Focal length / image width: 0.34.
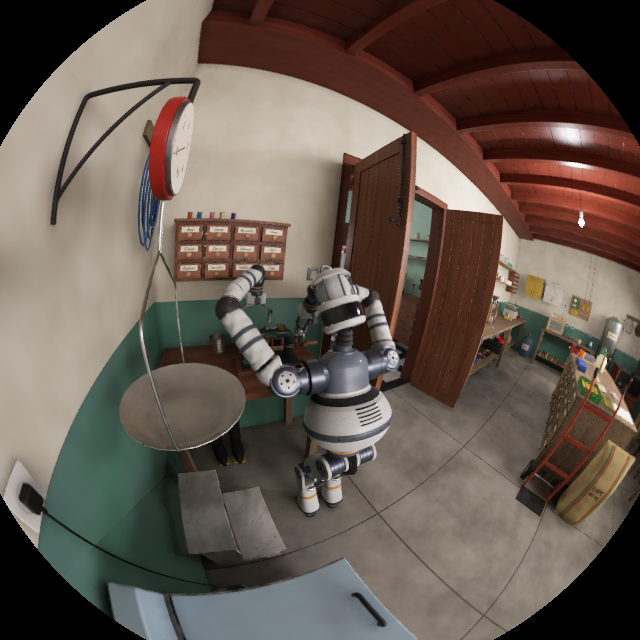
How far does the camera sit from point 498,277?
114.14 inches

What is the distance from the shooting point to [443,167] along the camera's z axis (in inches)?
68.90

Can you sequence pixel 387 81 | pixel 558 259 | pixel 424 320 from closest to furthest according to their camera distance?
pixel 387 81
pixel 424 320
pixel 558 259

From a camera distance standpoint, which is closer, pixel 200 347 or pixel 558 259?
pixel 200 347

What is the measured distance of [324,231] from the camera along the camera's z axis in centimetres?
142.5

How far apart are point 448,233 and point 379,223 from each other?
4.488 ft

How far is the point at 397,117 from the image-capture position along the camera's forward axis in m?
1.248

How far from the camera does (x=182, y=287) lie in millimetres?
1117

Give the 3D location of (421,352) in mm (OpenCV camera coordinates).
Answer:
(1183, 379, 2353)

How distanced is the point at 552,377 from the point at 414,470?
14.280ft

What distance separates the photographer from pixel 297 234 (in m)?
1.348

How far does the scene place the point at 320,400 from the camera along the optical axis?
68.2 centimetres

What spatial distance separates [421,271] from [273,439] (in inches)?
143.15

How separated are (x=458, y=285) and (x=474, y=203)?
147.4 centimetres

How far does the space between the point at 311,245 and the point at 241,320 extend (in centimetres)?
94.6

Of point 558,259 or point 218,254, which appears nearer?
point 218,254

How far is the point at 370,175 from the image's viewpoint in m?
1.128

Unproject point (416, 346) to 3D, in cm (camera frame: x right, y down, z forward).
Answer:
(116.2, 31.9, 245.7)

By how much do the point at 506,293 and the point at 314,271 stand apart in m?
5.031

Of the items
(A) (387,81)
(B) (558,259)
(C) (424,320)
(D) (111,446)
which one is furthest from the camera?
(B) (558,259)

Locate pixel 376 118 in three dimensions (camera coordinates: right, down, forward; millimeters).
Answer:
(476, -1699, 1252)

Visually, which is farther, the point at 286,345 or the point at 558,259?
the point at 558,259

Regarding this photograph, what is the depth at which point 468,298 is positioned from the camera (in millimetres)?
1854
